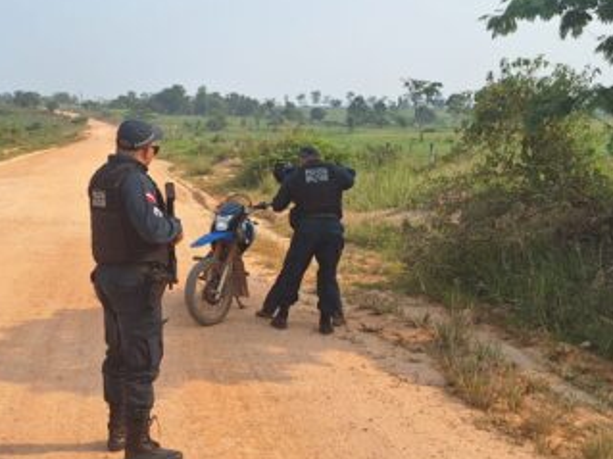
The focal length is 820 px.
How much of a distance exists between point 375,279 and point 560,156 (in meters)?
2.54

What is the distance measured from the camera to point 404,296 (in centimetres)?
902

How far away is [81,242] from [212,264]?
4793 mm

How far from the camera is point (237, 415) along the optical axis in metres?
5.03

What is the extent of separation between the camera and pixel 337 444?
4.60 metres

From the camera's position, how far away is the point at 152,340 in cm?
422

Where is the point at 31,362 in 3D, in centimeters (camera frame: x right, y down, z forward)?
(-202, 98, 602)

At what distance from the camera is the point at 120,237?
414cm

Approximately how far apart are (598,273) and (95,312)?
4806 mm

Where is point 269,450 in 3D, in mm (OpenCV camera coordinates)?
(-200, 1206, 4479)

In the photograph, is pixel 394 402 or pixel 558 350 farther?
pixel 558 350

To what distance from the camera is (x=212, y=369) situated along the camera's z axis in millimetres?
5960

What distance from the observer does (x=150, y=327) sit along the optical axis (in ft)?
13.8

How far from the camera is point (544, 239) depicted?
9.11 metres

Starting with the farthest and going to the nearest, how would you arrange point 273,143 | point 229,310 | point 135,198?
point 273,143 > point 229,310 > point 135,198

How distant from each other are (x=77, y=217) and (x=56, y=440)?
33.2 feet

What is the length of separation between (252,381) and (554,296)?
361 cm

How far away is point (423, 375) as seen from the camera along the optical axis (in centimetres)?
606

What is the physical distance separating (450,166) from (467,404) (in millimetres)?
5910

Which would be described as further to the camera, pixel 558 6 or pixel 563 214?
pixel 563 214

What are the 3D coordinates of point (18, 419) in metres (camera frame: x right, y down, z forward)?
(-1.70, 1.12, 4.83)

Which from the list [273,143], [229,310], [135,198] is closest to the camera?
[135,198]

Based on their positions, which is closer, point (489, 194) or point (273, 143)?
point (489, 194)
